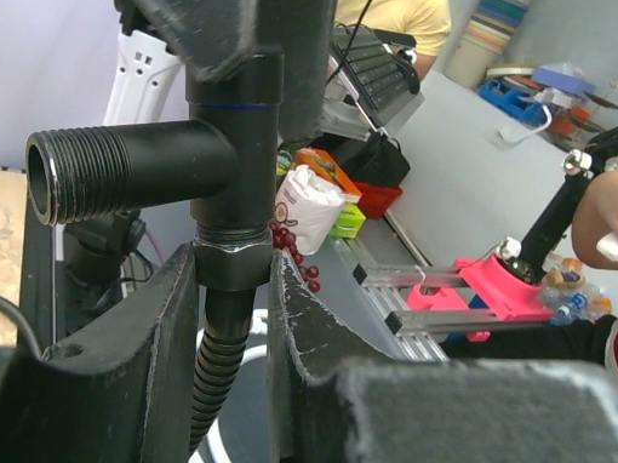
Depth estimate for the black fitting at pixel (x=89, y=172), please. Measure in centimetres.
roughly 9.8 centimetres
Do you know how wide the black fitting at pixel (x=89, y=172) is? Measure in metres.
roughly 0.018 metres
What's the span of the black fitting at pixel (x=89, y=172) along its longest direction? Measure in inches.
roughly 1.9 inches
